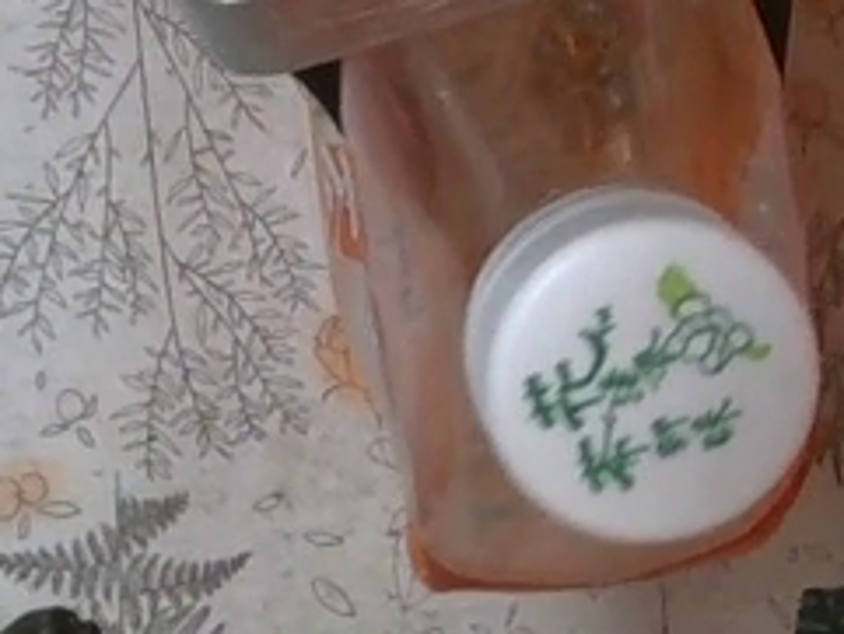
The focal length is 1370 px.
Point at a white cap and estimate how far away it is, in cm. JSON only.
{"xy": [642, 348], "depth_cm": 11.6}
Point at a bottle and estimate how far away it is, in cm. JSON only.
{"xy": [565, 225], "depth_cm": 11.9}
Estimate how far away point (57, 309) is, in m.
0.302
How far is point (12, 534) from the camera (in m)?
0.294
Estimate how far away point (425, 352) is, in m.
0.174
